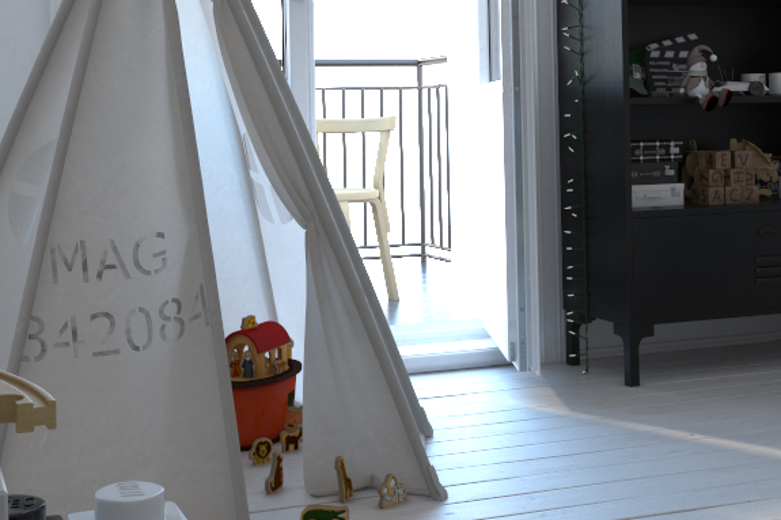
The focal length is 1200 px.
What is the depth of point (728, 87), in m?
3.429
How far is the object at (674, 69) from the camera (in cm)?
357.4
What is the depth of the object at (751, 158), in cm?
358.5
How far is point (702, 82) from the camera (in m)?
3.237
